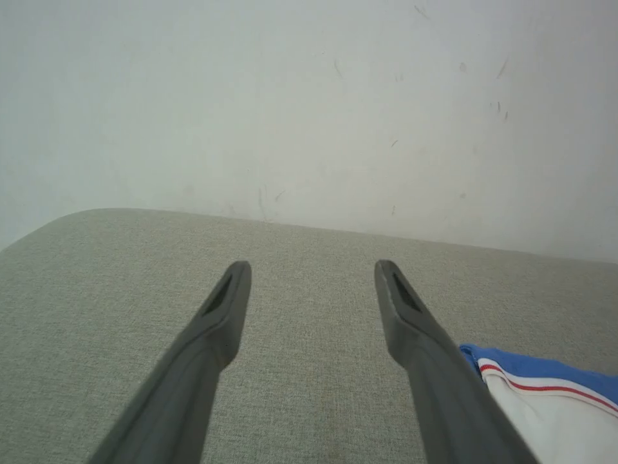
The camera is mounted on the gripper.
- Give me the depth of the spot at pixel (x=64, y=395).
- 23.0 cm
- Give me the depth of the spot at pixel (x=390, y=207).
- 62.2 cm
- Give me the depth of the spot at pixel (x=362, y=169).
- 58.8 cm
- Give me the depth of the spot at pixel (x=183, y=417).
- 6.1 cm
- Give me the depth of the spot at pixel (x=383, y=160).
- 57.6 cm
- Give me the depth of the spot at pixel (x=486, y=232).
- 63.3 cm
